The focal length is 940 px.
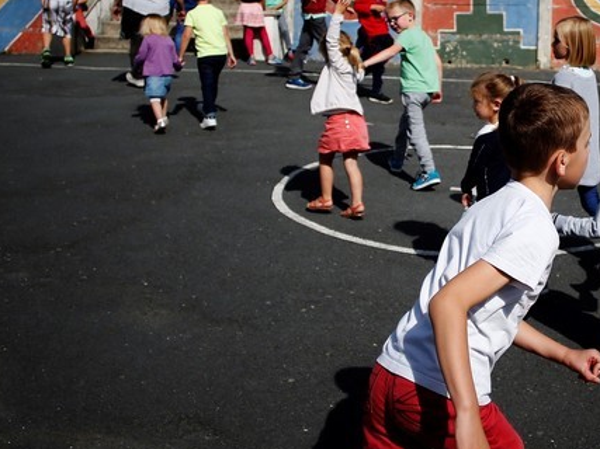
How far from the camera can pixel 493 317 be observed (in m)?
3.07

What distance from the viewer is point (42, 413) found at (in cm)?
508

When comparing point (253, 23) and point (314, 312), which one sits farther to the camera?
point (253, 23)

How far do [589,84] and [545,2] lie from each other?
12.0 m

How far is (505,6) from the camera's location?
60.2ft

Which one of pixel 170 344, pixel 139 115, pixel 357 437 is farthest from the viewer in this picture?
pixel 139 115

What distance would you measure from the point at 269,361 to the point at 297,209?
3216 mm

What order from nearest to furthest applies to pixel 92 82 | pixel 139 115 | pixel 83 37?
pixel 139 115 → pixel 92 82 → pixel 83 37

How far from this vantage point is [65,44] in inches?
691

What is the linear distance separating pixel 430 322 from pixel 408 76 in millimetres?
6437

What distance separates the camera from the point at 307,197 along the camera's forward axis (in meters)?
9.13

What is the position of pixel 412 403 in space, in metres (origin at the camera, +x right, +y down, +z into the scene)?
(0.37, 0.59, 3.10)

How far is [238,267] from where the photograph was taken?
724 cm

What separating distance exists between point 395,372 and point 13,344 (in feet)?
11.3

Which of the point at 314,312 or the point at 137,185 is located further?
the point at 137,185

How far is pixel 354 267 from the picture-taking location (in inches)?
284

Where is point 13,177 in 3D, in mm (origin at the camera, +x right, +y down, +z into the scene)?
(-2789, -473, 9652)

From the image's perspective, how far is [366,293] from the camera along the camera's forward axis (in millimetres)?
6679

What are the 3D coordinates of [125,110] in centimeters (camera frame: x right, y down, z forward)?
(-233, -156, 1306)

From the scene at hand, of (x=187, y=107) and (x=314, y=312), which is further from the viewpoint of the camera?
(x=187, y=107)

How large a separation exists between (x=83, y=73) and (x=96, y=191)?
25.0 ft

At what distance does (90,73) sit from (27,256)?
9363 mm

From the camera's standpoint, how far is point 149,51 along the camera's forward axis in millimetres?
11333
